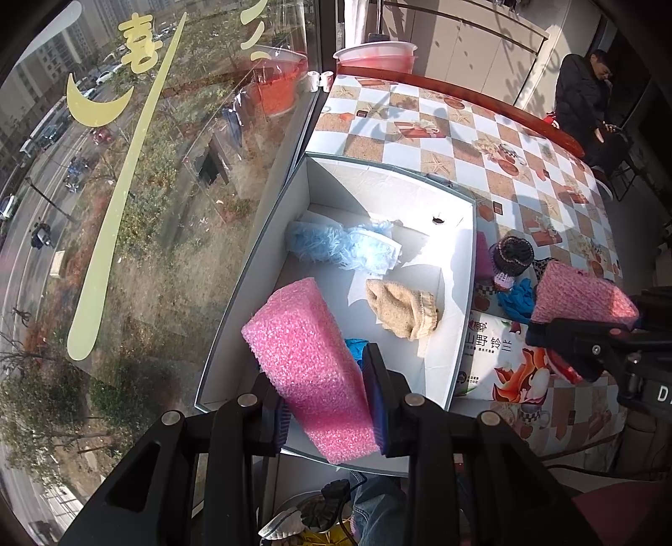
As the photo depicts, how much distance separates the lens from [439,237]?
322mm

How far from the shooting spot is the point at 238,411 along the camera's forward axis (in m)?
0.071

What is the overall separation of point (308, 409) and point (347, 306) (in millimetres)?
224

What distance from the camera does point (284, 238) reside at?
291 mm

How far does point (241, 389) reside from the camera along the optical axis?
27.1 centimetres

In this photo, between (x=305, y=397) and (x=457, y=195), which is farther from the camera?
(x=457, y=195)

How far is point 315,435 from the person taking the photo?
0.278ft

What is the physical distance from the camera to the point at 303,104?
109.7 cm

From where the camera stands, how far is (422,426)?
65 millimetres

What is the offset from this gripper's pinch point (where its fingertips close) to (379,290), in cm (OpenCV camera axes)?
(5.0, -3.0, 12.8)

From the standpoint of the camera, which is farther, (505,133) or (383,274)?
(505,133)

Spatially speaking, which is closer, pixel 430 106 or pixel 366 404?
pixel 366 404

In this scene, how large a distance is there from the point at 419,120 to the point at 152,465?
1.904 ft

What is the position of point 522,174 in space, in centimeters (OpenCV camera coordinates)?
(39.4, -22.9, 38.1)

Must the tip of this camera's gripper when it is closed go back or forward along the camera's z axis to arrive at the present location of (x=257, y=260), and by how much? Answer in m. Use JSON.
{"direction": "forward", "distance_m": 0.102}

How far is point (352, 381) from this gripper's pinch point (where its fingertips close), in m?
0.046

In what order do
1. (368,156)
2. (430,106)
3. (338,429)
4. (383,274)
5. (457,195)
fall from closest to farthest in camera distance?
(338,429), (457,195), (383,274), (368,156), (430,106)

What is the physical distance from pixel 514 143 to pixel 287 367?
65.0 centimetres

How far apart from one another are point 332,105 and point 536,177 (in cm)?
45.7

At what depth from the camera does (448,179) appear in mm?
370

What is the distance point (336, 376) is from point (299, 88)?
1.405m

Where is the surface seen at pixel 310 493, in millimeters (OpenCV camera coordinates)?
(-64, 678, 644)

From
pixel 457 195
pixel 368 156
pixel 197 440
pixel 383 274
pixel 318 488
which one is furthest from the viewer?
pixel 318 488

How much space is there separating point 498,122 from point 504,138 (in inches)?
2.30

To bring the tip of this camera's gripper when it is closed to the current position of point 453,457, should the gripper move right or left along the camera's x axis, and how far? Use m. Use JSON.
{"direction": "right", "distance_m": 0.033}

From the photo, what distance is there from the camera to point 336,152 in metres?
0.385

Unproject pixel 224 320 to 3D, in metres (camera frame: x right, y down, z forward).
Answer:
(-0.087, 0.028, 0.202)
